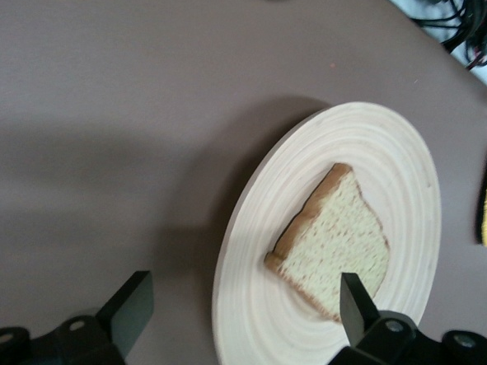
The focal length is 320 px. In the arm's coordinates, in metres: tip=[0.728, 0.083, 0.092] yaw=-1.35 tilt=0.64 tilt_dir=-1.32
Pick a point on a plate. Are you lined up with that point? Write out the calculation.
Plate: at (264, 325)
Spot straight below the gripper: (177, 247)
Offset right in the picture ≈ 0.066 m
Offset up in the picture ≈ -0.076 m
Picture right, in the arm's axes = (cos(yaw), sin(yaw)) = (cos(-1.35), sin(-1.35)) = (0.219, -0.976)
Picture up, in the arm's axes = (-sin(yaw), cos(yaw)) = (0.976, 0.219)
Move = offset right · picture right + offset up · picture up = 0.066 · (0.219, -0.976) + (-0.076) · (0.976, 0.219) = (-0.060, -0.081) m
Target = tip + move = (0.728, 0.083) + (-0.060, -0.081) = (0.668, 0.002) m
Length of the move = √((-0.060)² + (-0.081)²) = 0.101 m
Lined up (within 0.02 m)? 0.101 ≥ 0.02, so no
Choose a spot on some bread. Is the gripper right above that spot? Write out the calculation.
Bread: at (334, 237)
Spot straight below the gripper: (177, 247)
Offset right in the picture ≈ 0.133 m
Offset up in the picture ≈ -0.008 m (as if seen from straight overhead; perspective puts the point's pixel above the landing spot)
Picture right, in the arm's axes = (cos(yaw), sin(yaw)) = (cos(-1.35), sin(-1.35)) = (0.219, -0.976)
Picture up, in the arm's axes = (-sin(yaw), cos(yaw)) = (0.976, 0.219)
Move = offset right · picture right + offset up · picture up = 0.133 · (0.219, -0.976) + (-0.008) · (0.976, 0.219) = (0.021, -0.132) m
Target = tip + move = (0.728, 0.083) + (0.021, -0.132) = (0.749, -0.049) m
Length of the move = √(0.021² + (-0.132)²) = 0.134 m
Lined up (within 0.02 m)? 0.134 ≥ 0.02, so no
